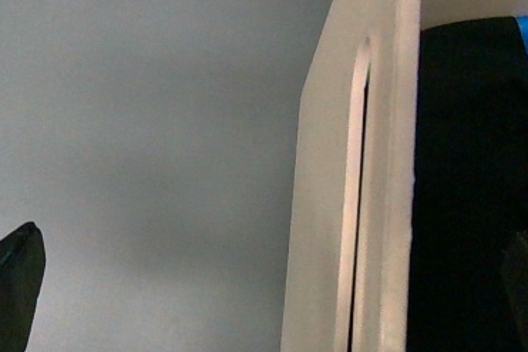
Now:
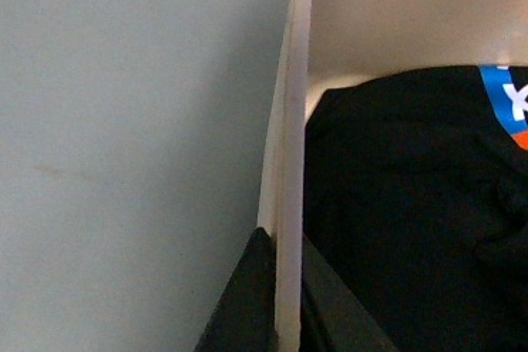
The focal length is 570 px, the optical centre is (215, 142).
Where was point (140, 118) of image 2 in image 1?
[165, 46]
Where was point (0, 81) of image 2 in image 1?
out of view
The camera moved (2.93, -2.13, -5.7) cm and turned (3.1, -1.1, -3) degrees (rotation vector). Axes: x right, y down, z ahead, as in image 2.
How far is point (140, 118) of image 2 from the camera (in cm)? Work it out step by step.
Match in image 1: (165, 46)
Lens distortion: small
Corrected for the turn = (165, 46) rotated by (-3.1, 1.1, 3) degrees = (181, 75)
Parallax in y = 75 - 118 = -43 px
Pixels from centre = 75 - 142 = -67 px
Depth = (focal length · move down - pixels from centre · move ahead) / parallax = (570 · (-2.13) - (-67) · (-5.7)) / (-43) = (-1214.1 - 381.9) / (-43) = -1596 / (-43) = 37.1 cm
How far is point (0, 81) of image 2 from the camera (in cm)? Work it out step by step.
Match in image 1: out of view, so can't triangulate
Depth ≈ 37.5 cm
